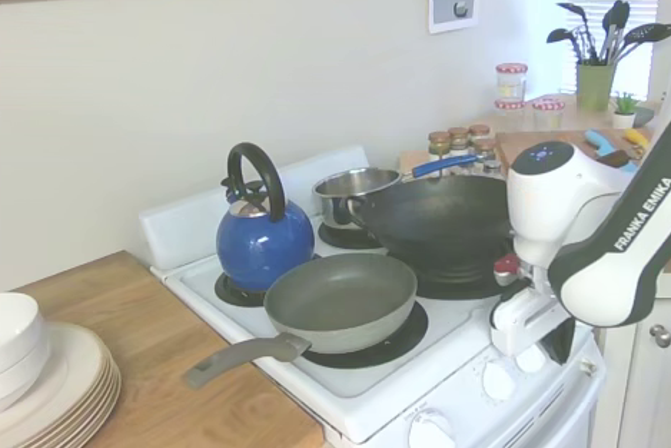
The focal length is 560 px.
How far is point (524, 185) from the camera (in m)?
0.603
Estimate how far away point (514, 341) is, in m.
0.690
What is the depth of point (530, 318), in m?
0.693
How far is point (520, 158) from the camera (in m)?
0.624
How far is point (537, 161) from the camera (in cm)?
60.2
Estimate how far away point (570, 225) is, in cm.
61.4
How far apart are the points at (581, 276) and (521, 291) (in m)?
0.166
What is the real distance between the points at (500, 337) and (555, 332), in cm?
10.2
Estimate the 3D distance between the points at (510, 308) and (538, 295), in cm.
4.0
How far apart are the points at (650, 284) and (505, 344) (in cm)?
23.4
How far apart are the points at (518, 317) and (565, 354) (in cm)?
15.9
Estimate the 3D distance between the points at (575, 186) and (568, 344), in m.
0.288
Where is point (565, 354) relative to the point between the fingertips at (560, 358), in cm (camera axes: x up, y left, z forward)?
1.1, -0.2, -1.9
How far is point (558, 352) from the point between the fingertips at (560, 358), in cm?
3.7
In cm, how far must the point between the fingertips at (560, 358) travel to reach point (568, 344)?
3.7
